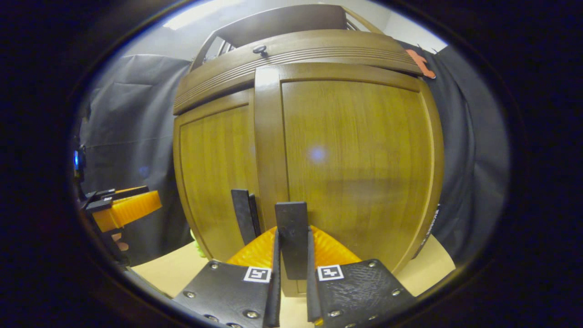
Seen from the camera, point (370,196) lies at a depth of 15.5 cm.
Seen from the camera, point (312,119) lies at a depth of 15.5 cm.
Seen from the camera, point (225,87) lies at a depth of 19.2 cm.
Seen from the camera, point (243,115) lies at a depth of 20.1 cm.
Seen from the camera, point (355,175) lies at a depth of 15.6 cm.
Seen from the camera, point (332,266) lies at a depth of 6.5 cm.
